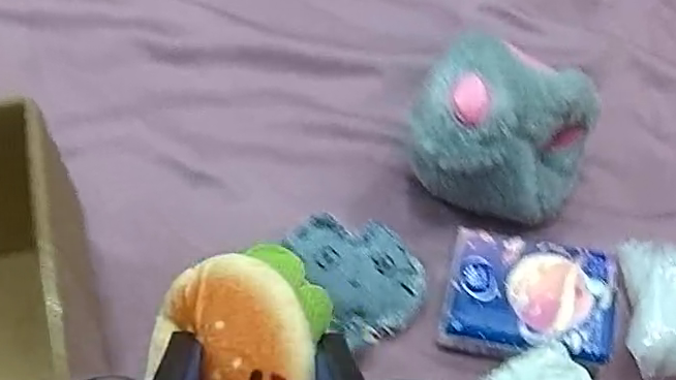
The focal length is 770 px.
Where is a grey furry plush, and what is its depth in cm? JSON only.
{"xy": [495, 138], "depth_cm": 30.2}
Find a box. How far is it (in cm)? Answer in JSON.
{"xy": [513, 292], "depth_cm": 29.8}
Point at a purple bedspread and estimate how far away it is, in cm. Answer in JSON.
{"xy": [225, 27], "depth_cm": 42.0}
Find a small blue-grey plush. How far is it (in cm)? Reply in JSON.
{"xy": [369, 274], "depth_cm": 31.2}
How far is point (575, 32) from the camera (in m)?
0.426
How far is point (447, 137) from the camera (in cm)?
30.6
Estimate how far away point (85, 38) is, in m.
0.416
